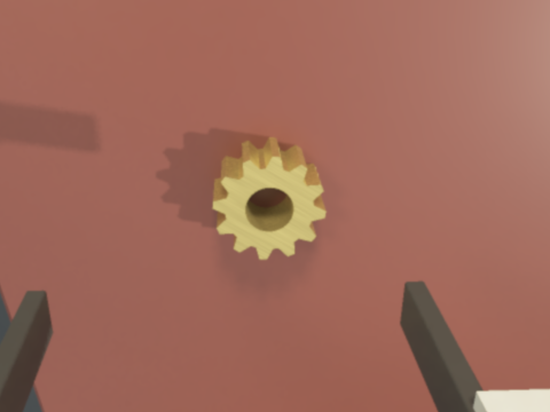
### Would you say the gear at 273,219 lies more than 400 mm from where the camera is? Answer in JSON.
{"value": false}

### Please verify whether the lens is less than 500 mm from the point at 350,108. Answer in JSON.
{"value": true}

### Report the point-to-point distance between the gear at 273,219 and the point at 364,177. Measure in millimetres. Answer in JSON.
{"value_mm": 35}

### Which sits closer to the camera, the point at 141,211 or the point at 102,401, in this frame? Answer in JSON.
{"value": "point at 141,211"}

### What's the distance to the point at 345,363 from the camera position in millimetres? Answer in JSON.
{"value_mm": 255}

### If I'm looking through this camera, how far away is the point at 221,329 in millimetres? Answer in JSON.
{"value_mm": 245}

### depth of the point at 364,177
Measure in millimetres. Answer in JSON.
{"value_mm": 222}

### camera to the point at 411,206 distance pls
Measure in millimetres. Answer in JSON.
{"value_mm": 228}

